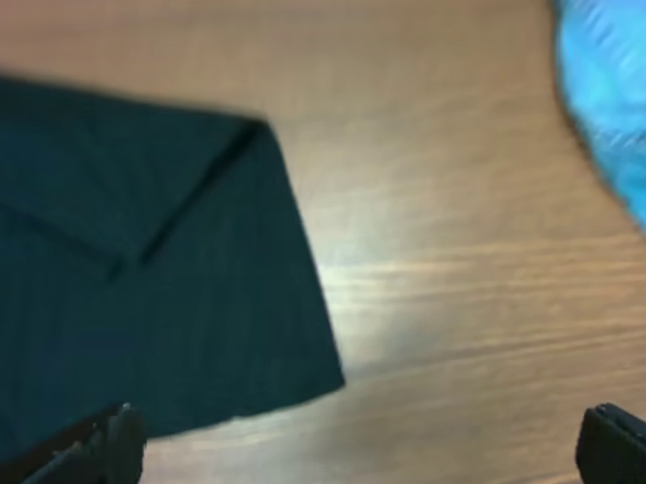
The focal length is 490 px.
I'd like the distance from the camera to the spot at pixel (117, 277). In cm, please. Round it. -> 36 centimetres.
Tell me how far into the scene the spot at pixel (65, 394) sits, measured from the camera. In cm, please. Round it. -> 34 centimetres.
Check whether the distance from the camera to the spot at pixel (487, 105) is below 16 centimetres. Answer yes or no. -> No.
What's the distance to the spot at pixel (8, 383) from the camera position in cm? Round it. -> 35 centimetres.
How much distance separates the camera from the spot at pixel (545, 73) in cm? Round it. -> 38 centimetres.
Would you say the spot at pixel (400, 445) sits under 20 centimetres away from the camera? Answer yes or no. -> No.
